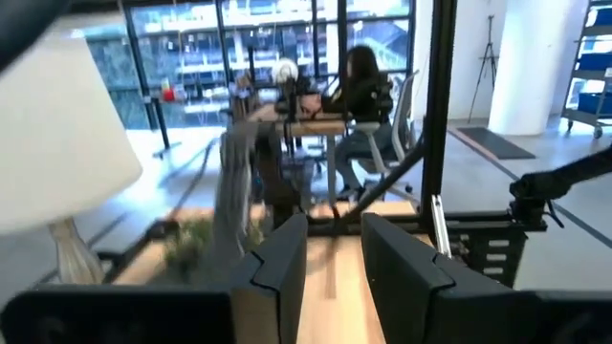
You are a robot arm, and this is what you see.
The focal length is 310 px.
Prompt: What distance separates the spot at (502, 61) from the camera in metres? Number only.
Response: 4.20

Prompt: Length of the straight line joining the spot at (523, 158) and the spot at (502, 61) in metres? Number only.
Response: 1.50

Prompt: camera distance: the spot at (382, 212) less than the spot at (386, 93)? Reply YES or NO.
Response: YES

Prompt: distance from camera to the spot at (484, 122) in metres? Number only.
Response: 4.78

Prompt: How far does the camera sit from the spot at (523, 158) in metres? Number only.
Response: 3.57

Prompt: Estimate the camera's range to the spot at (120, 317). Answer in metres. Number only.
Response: 0.03

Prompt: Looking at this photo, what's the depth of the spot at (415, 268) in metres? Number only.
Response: 0.07

